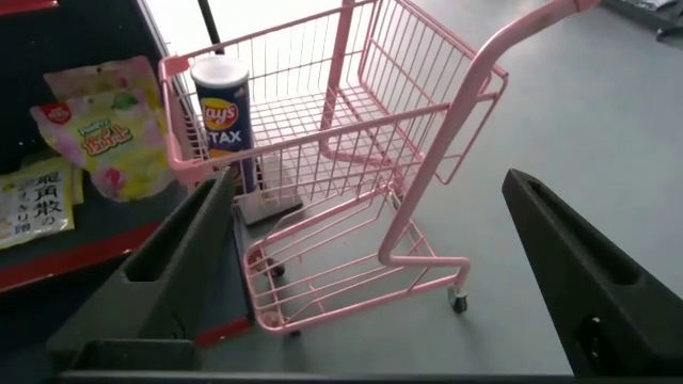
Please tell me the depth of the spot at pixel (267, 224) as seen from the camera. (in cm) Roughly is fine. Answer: 127 cm, roughly.
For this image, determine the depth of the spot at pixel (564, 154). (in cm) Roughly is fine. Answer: It's 153 cm away.
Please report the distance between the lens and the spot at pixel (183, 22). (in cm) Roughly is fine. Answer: About 205 cm.
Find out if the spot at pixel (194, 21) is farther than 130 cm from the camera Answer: yes
